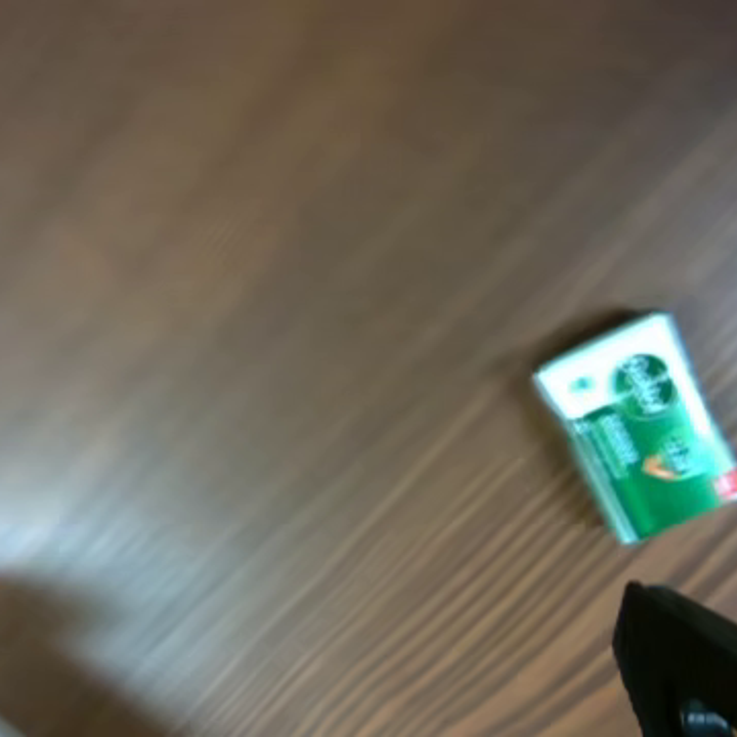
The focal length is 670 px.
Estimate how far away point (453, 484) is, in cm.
32.0
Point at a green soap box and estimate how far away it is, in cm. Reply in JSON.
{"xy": [619, 387], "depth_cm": 27.9}
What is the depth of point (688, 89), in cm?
28.6
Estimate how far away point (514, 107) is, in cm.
29.8
